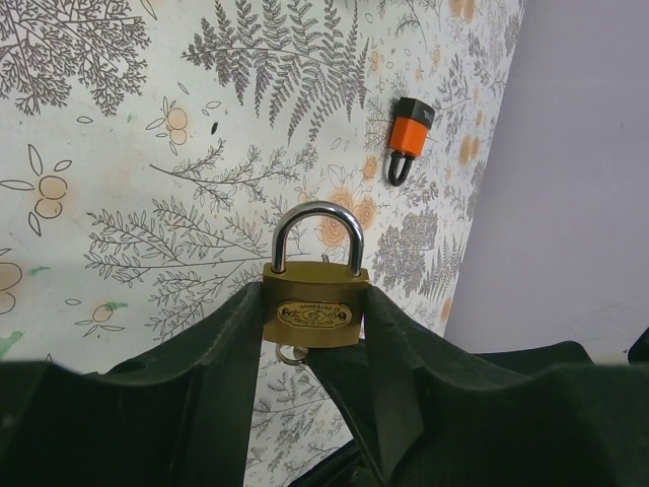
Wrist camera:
### If this photo were rotated 90 degrees counterclockwise, would the brass padlock seen at (x=314, y=299) be below or above the orange-and-black padlock seen at (x=413, y=116)?
Below

### Starting above the orange-and-black padlock seen at (x=413, y=116), does the gripper need to move left in the image to reach the brass padlock seen at (x=314, y=299)?
Yes

### With fake shallow focus locked on the nearest part of the scene, which of the orange-and-black padlock seen at (x=413, y=116) or the brass padlock seen at (x=314, y=299) would look softer?
The orange-and-black padlock

### Compared with the orange-and-black padlock seen at (x=413, y=116), does the brass padlock seen at (x=314, y=299) need the focus ring turned more toward minimum focus?
Yes

